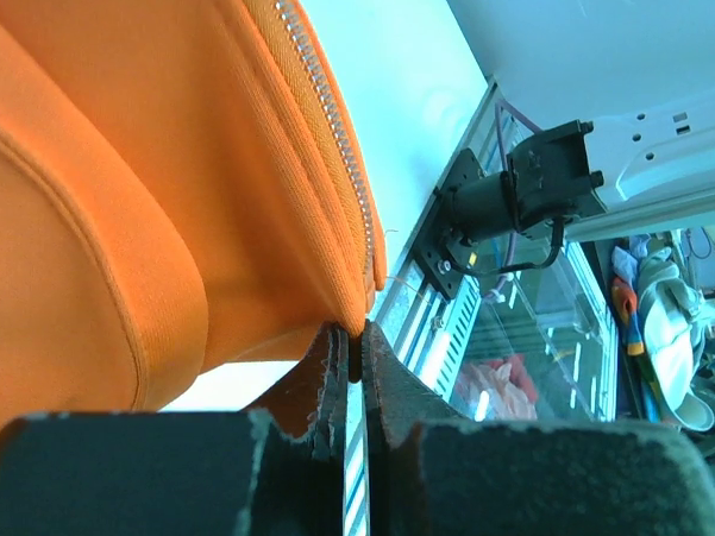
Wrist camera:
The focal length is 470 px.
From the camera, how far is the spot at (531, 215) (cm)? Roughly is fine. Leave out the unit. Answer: 42
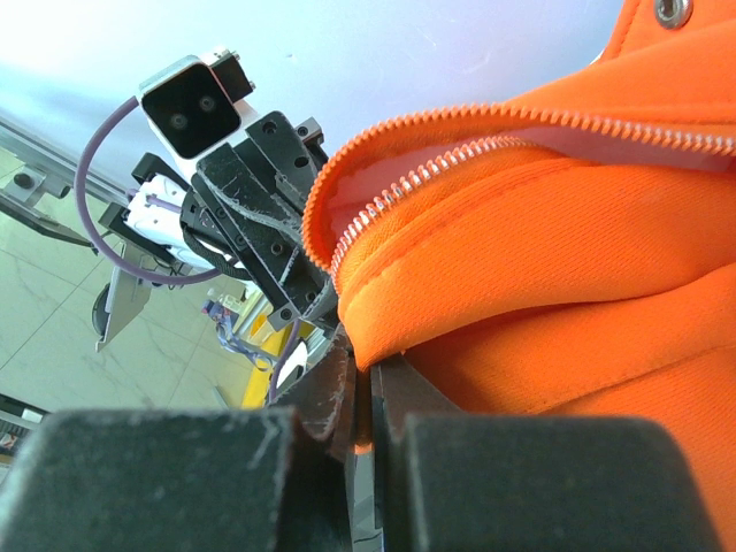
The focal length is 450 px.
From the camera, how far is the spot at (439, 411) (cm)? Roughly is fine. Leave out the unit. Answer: 8
